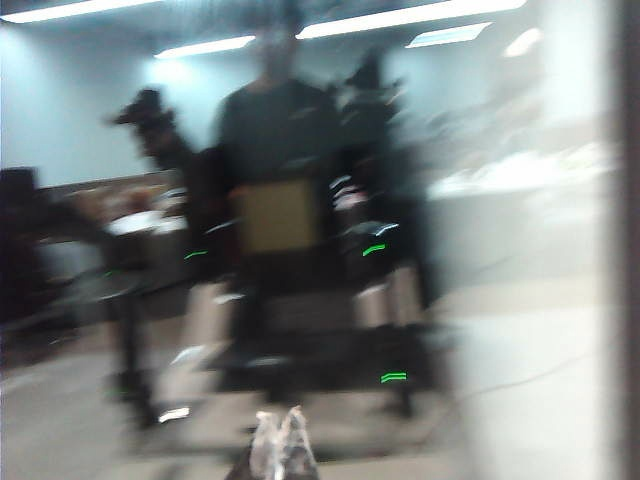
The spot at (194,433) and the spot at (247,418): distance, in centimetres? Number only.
12
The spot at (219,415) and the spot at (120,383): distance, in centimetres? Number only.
24
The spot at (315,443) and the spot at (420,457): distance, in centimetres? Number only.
22
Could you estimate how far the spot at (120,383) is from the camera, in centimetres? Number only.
105
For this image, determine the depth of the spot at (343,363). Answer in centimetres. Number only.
118
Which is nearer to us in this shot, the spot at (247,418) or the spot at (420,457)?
spot at (420,457)
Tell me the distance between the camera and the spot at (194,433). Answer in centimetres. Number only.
104
